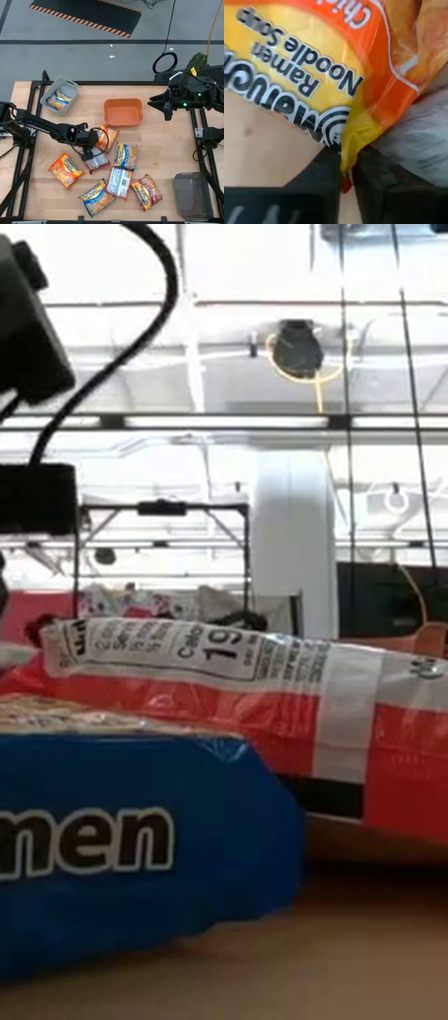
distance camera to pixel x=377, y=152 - 8.6cm
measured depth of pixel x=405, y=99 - 8.9cm
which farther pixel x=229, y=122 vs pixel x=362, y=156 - pixel x=229, y=122
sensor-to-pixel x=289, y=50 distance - 8.9cm
